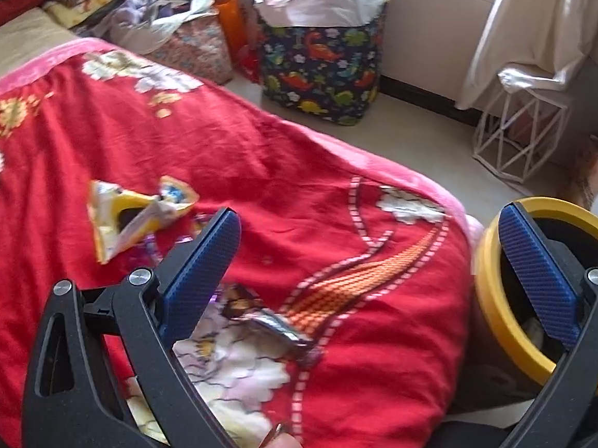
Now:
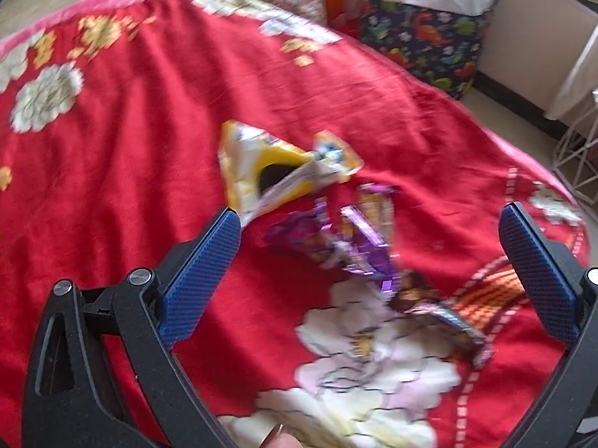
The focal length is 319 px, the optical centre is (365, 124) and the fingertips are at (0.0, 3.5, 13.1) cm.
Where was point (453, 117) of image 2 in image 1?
[291, 140]
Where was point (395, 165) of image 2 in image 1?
[236, 194]
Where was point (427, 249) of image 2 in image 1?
[256, 264]
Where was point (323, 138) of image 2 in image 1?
[167, 181]
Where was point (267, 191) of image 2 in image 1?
[122, 231]
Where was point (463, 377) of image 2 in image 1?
[292, 376]
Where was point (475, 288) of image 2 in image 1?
[303, 296]
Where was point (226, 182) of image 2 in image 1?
[93, 228]
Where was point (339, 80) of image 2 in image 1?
[190, 125]
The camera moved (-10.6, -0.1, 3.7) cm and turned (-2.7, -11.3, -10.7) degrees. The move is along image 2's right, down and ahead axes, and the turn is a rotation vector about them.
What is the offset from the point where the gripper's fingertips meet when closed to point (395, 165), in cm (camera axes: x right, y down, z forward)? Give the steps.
Same point in image 1: (236, 194)
Lens distortion: too large to triangulate
Estimated depth ≈ 28.6 cm
Right of the camera = (x - centre x) · depth / focal length = (395 - 365) · 28.6 / 319 = 2.7 cm
Down from the camera = (y - centre y) · depth / focal length = (165 - 124) · 28.6 / 319 = 3.7 cm
Offset = (right, down, depth) - fingertips = (2.7, 3.7, 28.6) - (0.0, 3.5, 13.1) = (2.7, 0.2, 15.5) cm
If I closed now, would that point be between the fingertips? no
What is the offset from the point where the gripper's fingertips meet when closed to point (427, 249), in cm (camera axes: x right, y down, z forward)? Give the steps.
Same point in image 1: (256, 264)
Lens distortion: too large to triangulate
Estimated depth ≈ 21.9 cm
Right of the camera ≈ 4.6 cm
Down from the camera ≈ 9.2 cm
Offset = (right, down, depth) - fingertips = (4.6, 9.2, 21.9) - (0.0, 3.5, 13.1) = (4.6, 5.7, 8.8) cm
If I closed now, would that point be between the fingertips? no
